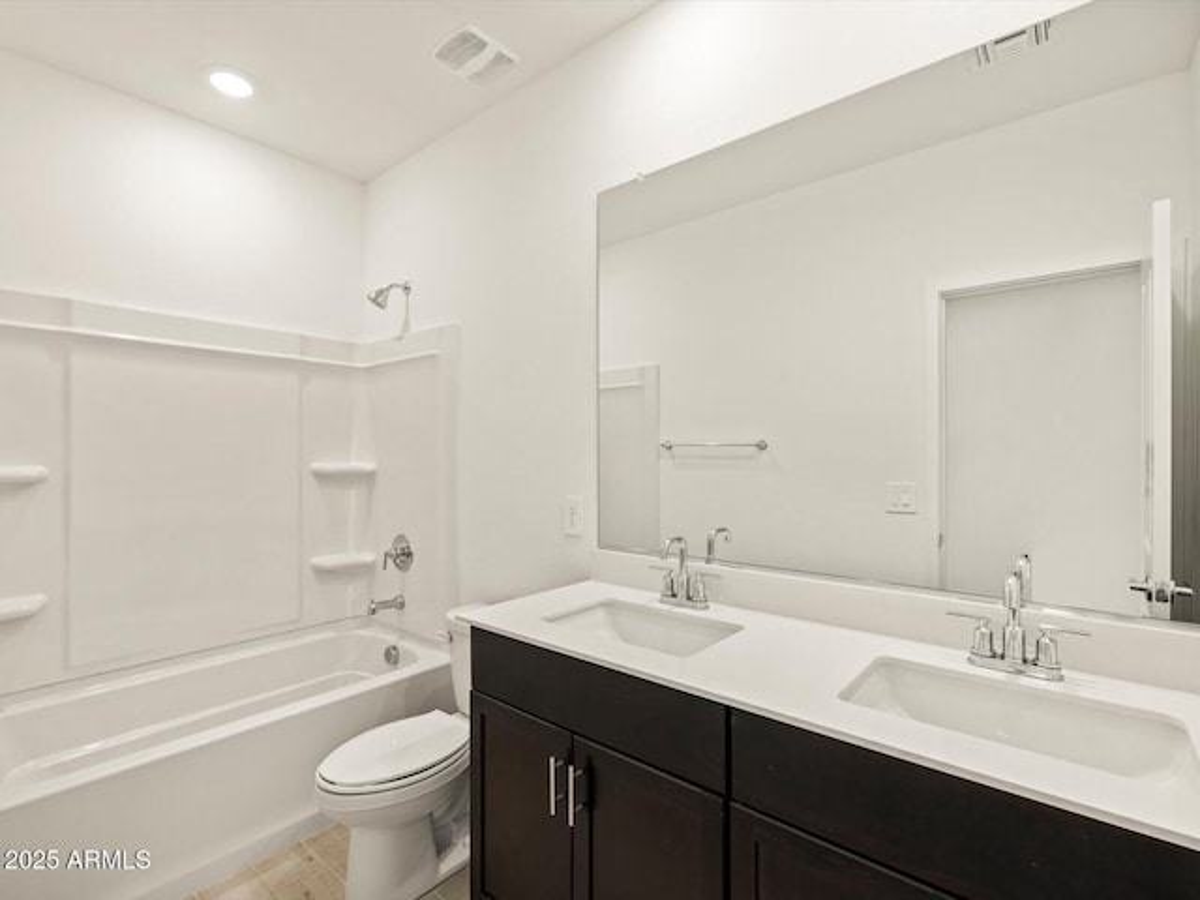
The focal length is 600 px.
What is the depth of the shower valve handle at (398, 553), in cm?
269.5
